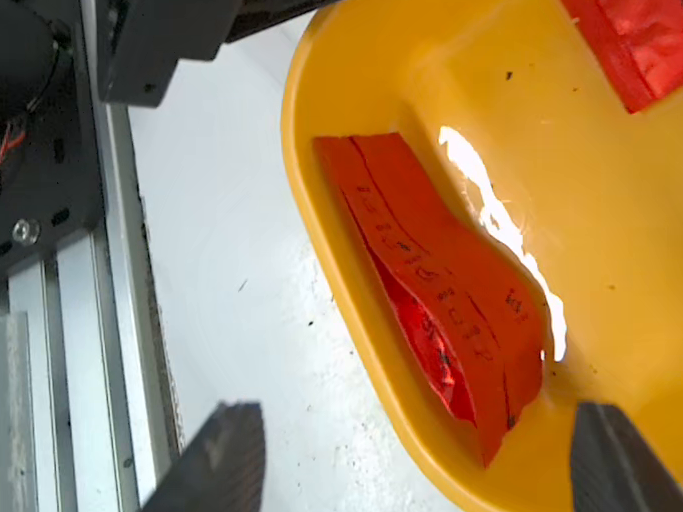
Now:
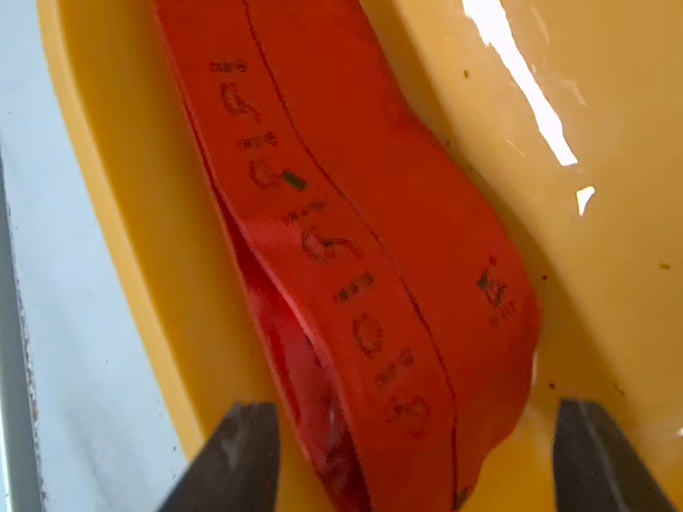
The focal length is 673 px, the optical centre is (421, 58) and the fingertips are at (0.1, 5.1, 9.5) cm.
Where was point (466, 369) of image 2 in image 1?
[507, 342]
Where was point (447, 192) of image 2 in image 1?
[480, 251]
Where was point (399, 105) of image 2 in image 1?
[444, 207]
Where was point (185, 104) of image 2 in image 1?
[347, 208]
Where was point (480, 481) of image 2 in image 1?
[521, 419]
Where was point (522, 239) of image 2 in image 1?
[525, 279]
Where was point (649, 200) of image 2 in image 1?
[598, 250]
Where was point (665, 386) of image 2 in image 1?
[615, 365]
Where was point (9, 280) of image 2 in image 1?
[160, 361]
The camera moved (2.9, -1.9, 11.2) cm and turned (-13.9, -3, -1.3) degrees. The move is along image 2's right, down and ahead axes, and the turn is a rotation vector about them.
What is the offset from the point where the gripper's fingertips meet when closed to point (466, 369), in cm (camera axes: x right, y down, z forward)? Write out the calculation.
Match in image 1: (507, 342)
Lens distortion: small
Without the rotation = (507, 342) rotated by (13.9, 3, 1.3) degrees = (532, 168)
Parallax in y = 168 - 369 = -201 px
Pixels from centre = 168 - 58 = 110 px
Depth = (focal length × move down - pixels from centre × move ahead) / parallax = (673 × (-1.9) - 110 × 11.2) / (-201) = (-1278.7 - 1232) / (-201) = -2510.7 / (-201) = 12.5 cm
Right of the camera ≈ 0.8 cm
Down from the camera ≈ 5.4 cm
From the fingertips = (right, down, depth) - fingertips = (0.8, 5.4, 12.5) - (0.1, 5.1, 9.5) = (0.7, 0.3, 3.0) cm
If I closed now, would that point be between the fingertips? no
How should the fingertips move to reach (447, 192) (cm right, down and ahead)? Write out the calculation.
Match in image 1: (480, 251)
Lens distortion: small, but non-square pixels can throw off triangulation
Estimated depth ≈ 13.9 cm
Right of the camera ≈ 0.5 cm
Down from the camera ≈ 2.6 cm
From the fingertips = (right, down, depth) - fingertips = (0.5, 2.6, 13.9) - (0.1, 5.1, 9.5) = (0.4, -2.5, 4.4) cm
If I closed now, would that point be between the fingertips? no
